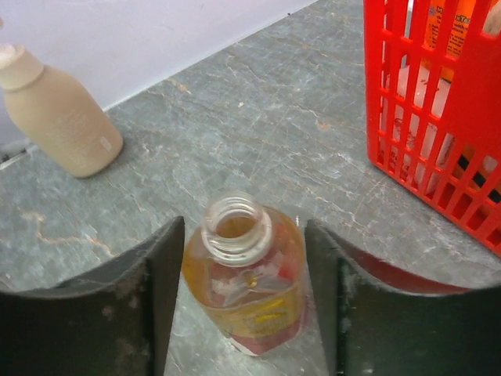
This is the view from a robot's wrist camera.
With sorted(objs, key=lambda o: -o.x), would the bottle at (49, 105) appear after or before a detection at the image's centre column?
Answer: after
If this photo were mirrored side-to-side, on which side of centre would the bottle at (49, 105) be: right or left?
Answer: right
